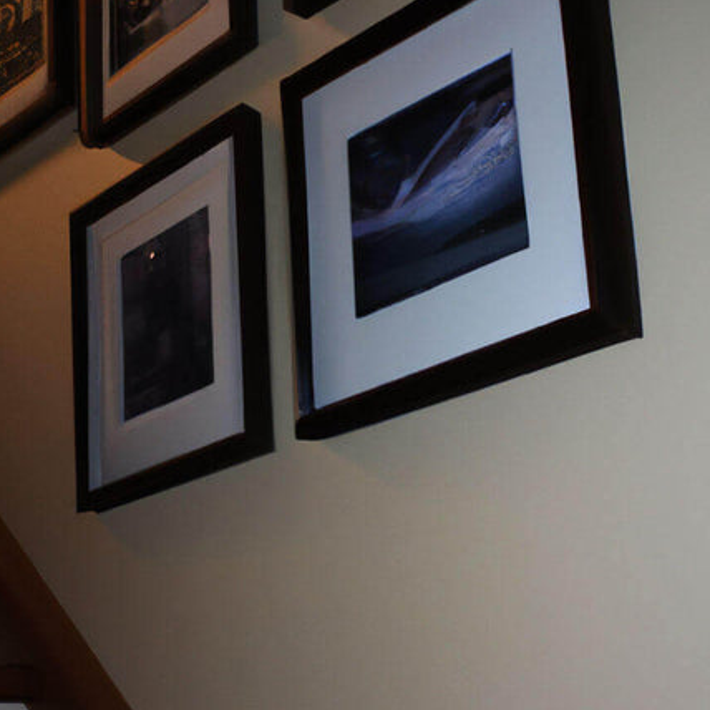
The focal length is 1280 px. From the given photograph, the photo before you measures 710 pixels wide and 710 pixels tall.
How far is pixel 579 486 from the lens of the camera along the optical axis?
4.23 ft

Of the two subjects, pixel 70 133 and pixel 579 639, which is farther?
pixel 70 133

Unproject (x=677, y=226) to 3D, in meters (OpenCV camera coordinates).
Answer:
(0.31, -0.12, 1.25)

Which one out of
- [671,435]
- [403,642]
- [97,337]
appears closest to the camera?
[671,435]

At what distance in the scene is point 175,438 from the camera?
5.96 ft

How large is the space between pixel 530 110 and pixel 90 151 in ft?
3.32

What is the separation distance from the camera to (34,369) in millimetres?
2223

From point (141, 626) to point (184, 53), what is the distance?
2.81ft

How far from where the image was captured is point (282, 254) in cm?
173

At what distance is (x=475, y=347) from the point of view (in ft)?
4.59

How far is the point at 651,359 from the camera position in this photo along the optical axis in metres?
1.25

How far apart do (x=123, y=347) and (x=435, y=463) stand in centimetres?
68

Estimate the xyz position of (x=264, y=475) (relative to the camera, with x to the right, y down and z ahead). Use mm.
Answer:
(-120, 159, 1688)

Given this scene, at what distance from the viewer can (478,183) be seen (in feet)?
4.69

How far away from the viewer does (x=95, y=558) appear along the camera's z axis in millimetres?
1989

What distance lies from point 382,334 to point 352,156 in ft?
0.79

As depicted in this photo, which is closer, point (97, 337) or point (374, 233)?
point (374, 233)

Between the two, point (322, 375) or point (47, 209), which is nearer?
point (322, 375)

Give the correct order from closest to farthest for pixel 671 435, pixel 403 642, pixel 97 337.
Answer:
1. pixel 671 435
2. pixel 403 642
3. pixel 97 337

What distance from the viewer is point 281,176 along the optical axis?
1.75 meters

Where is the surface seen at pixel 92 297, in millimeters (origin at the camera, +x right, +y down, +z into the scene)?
(-420, -91, 2033)

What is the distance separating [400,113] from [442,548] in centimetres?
52

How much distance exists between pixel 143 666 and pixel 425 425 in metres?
0.65
